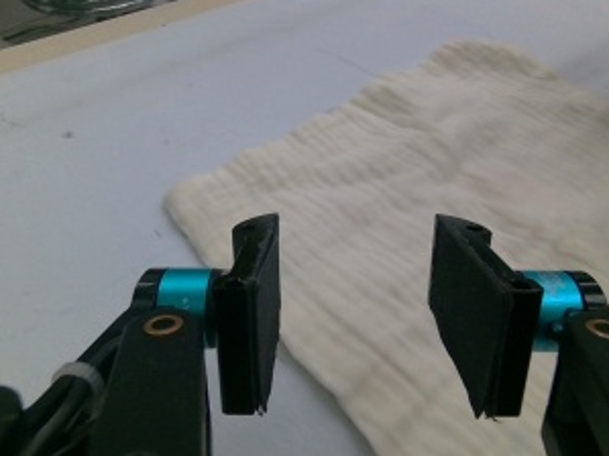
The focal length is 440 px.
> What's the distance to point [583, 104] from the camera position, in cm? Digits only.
30.7
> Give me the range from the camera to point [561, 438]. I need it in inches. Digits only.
2.6
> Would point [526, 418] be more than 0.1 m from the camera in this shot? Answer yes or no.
yes
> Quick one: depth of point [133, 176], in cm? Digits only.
23.9
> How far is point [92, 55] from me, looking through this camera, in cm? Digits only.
32.4
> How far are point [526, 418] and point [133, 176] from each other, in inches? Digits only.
8.4
